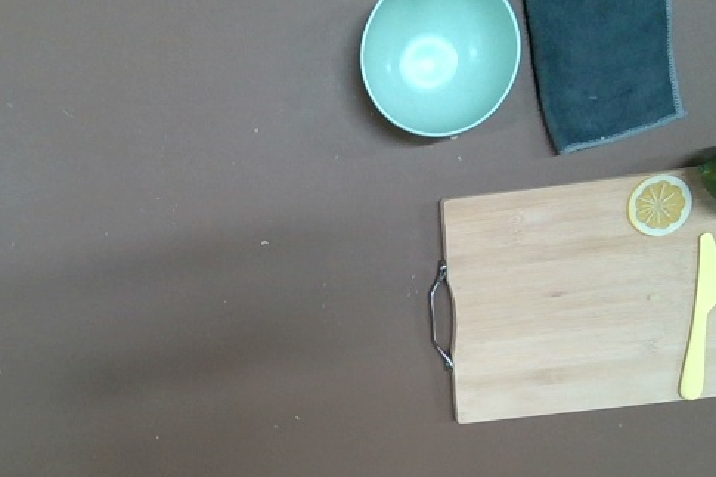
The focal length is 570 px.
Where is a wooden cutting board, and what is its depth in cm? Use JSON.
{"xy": [572, 304], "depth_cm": 56.6}
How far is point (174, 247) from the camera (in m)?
0.572
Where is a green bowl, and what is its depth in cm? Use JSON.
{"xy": [440, 46], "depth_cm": 50.9}
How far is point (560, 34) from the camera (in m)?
0.510
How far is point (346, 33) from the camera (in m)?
0.518
